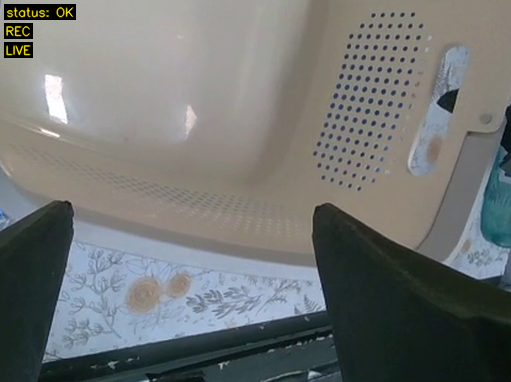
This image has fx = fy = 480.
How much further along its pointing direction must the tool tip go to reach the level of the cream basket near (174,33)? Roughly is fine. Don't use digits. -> twenty-six centimetres
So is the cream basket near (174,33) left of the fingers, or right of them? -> left
